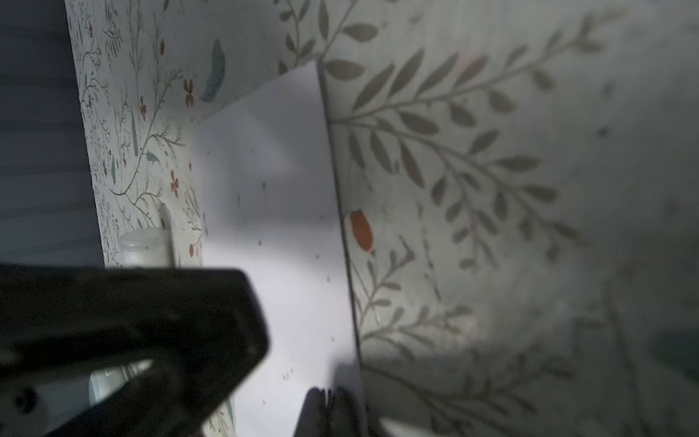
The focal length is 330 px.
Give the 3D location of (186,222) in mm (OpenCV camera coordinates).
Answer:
(-86, 2, 172)

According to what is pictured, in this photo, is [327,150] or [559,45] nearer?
[559,45]

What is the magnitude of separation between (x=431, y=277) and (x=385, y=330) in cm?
2.0

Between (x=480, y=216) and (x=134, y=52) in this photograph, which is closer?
(x=480, y=216)

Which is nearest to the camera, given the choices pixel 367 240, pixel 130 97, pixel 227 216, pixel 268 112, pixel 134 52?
pixel 367 240

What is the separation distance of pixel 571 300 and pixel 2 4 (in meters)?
0.640

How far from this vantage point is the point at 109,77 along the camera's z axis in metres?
0.261

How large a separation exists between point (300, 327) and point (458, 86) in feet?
0.259

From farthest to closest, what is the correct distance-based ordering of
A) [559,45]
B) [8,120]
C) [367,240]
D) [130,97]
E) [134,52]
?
[8,120] > [130,97] > [134,52] > [367,240] > [559,45]

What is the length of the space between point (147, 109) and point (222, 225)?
0.111 m

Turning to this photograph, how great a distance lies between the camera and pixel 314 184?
0.292ft

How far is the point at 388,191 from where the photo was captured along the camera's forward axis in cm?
7.2

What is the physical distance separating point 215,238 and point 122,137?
0.178m

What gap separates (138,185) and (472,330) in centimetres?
25.6

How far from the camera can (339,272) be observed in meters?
0.087

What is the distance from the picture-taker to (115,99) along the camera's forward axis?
0.254 meters

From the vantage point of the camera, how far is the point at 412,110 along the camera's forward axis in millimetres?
65

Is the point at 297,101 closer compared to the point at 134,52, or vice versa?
the point at 297,101

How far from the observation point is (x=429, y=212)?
6.6cm

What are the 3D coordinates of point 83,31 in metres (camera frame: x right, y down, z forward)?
(-0.266, -0.175, 0.315)

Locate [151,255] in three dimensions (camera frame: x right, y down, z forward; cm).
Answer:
(-11.7, 2.0, 18.9)

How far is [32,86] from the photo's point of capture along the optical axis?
428mm

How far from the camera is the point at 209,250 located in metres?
0.153
